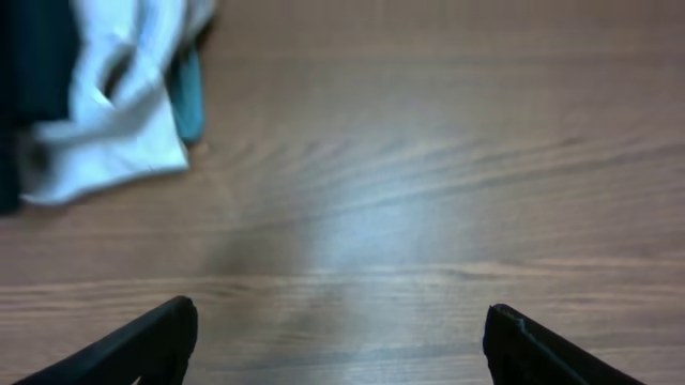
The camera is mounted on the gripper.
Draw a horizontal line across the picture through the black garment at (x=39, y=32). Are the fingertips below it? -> Yes.
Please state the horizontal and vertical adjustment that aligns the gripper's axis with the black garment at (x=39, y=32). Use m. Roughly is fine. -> The gripper should go 0.18 m left and 0.07 m up.
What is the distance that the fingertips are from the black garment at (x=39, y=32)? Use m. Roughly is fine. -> Distance is 0.24 m.
